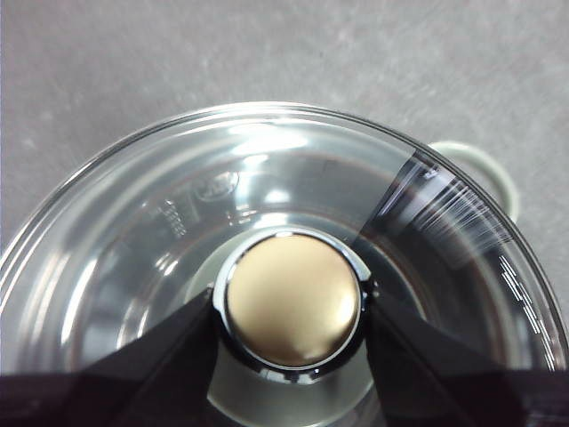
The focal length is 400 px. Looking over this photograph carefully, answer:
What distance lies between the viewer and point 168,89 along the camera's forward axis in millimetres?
405

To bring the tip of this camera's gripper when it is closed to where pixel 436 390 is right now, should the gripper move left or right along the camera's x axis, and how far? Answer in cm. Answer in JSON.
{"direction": "right", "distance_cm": 2.7}

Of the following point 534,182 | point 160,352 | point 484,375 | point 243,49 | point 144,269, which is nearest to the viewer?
point 484,375

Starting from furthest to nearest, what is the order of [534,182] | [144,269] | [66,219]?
[534,182], [144,269], [66,219]

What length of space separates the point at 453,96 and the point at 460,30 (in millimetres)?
102

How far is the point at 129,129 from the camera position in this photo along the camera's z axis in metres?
0.383

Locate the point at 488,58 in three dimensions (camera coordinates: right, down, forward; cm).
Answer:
(22.0, -17.3, 45.2)

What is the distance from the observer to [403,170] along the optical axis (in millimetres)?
206

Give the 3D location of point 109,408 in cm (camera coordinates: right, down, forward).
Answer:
(-2.8, 3.0, 6.3)

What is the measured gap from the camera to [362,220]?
22.1cm

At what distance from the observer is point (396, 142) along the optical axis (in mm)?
204

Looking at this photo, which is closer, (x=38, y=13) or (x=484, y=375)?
(x=484, y=375)

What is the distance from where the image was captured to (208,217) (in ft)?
0.697

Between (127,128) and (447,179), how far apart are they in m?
0.302

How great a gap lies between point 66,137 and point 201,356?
348mm

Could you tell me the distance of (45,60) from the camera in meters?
0.413

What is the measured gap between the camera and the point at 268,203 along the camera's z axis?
0.217 metres

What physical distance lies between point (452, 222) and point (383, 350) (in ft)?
0.410

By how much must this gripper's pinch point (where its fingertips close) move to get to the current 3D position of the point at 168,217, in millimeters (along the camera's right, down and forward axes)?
(-62, -25, 71)

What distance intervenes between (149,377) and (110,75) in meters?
0.403

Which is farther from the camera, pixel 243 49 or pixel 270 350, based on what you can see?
pixel 243 49

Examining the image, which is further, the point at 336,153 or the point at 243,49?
the point at 243,49

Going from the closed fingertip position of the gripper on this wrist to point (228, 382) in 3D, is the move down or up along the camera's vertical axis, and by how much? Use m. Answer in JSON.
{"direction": "down", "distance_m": 0.021}

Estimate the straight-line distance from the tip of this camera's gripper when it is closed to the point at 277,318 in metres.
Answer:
0.029

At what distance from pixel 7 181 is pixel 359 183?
1.054 feet

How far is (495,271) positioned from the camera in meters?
0.205

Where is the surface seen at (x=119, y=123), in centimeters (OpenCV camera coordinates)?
(-16.3, -8.6, 38.6)
